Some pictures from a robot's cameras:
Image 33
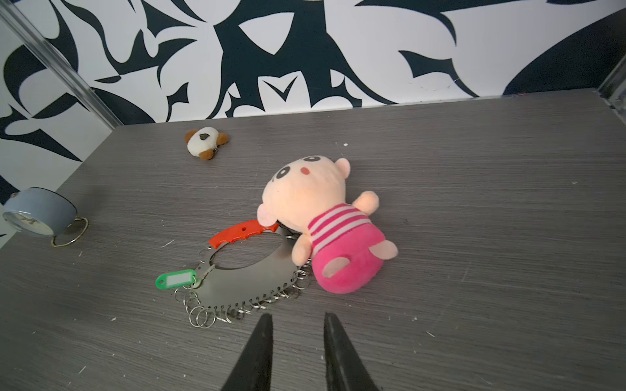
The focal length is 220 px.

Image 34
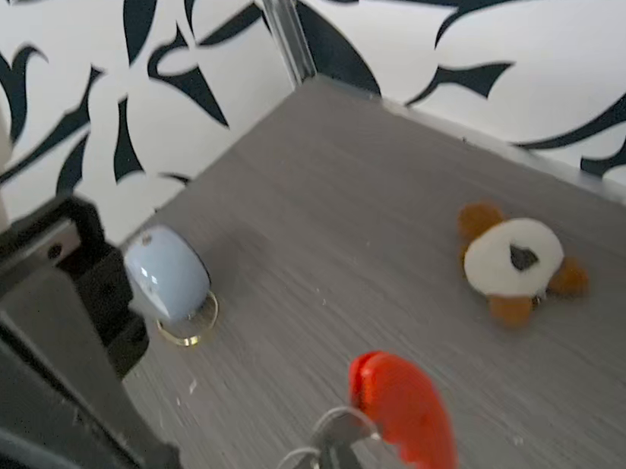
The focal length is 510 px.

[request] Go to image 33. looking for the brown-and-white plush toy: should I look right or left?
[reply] left
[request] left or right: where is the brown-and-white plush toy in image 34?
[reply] right
